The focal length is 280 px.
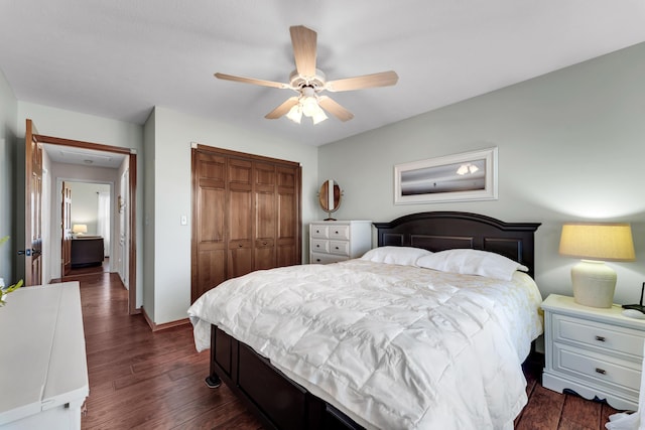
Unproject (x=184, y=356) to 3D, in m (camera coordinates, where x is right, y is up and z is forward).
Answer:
(-1.26, -1.31, 2.53)

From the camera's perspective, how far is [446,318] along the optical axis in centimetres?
127

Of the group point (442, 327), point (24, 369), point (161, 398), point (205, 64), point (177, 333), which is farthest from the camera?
point (177, 333)

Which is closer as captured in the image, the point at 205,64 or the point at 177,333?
the point at 205,64

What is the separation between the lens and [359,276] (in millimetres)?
2164

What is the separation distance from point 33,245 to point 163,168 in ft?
4.41

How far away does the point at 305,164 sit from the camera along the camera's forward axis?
15.4ft

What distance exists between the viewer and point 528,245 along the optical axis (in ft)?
8.18

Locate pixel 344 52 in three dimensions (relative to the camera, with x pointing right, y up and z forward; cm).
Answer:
(17, 124, 210)

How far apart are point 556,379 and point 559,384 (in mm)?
33

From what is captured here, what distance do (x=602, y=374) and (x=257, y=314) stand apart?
2.33 m

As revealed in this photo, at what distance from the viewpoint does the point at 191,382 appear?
2.12 m

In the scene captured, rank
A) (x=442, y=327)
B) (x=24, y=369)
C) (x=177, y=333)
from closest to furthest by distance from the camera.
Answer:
(x=24, y=369)
(x=442, y=327)
(x=177, y=333)

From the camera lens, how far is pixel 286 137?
433cm

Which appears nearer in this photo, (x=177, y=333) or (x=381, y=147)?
(x=177, y=333)

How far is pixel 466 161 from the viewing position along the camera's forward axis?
297cm

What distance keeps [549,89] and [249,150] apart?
3430mm

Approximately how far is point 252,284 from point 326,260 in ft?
7.23

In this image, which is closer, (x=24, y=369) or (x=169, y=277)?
(x=24, y=369)

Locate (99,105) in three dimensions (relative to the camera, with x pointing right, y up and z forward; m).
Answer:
(-2.48, 1.22, 3.06)

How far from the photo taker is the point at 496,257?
2.45 m

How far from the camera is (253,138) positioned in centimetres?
401

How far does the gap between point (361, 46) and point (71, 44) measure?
2.13m
